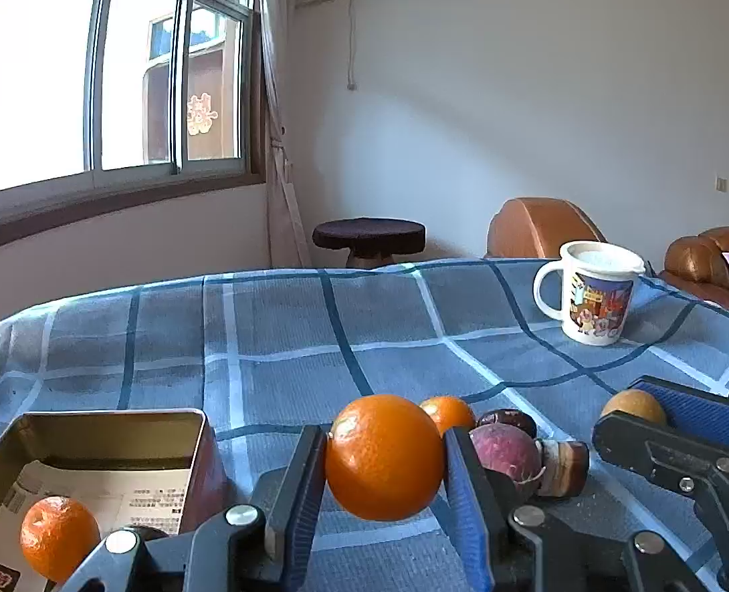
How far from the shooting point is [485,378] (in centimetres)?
33.4

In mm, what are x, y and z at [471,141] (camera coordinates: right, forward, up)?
(646, 2343, 955)

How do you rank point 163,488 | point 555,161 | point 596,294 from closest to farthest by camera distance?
point 163,488 → point 596,294 → point 555,161

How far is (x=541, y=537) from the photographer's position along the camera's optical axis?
65 mm

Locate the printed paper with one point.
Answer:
[3,579]

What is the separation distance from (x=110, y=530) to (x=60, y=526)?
46 millimetres

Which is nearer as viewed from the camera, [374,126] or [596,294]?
[596,294]

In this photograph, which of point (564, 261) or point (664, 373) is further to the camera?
point (564, 261)

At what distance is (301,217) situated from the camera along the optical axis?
273.1 centimetres

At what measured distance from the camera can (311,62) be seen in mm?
2400

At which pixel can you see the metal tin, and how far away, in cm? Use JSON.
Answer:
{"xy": [110, 422], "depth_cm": 21.0}

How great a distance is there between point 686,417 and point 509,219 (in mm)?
1639

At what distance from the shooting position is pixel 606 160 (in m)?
2.140

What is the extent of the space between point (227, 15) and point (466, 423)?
95.56 inches

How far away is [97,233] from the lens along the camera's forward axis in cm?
119.9

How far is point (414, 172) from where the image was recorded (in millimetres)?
2493

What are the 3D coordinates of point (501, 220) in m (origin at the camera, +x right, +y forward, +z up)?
(0.616, 1.778, 0.352)

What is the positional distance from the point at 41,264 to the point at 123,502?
116.8cm

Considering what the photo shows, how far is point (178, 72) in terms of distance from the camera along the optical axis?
1.553 meters
